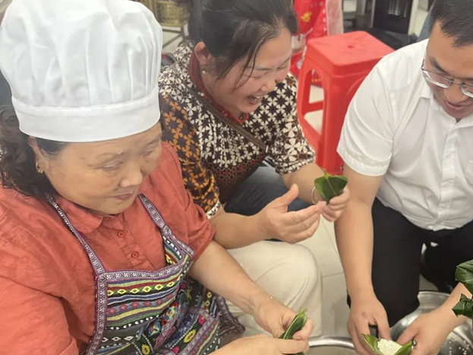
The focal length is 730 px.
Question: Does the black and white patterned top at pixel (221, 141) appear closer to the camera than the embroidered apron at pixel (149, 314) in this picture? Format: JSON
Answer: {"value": false}

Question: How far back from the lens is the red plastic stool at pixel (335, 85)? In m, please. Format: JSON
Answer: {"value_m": 2.07}

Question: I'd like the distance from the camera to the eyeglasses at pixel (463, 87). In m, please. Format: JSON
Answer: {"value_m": 1.29}

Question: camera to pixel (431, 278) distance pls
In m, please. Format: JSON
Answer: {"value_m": 1.96}

